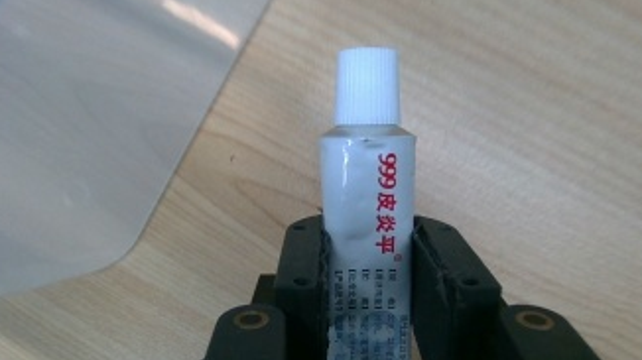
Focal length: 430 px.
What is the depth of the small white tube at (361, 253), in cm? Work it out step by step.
Actual size ≈ 1.7 cm
Endpoints: (332, 253), (411, 254)
Apparent size = √((411 − 332)² + (254 − 253)²) = 79 px
Distance from the camera = focal length × actual size / apparent size = 430 × 1.7 / 79 = 9.3 cm
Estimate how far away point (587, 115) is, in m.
0.14
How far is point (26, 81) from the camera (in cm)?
15.1
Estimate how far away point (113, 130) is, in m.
0.15
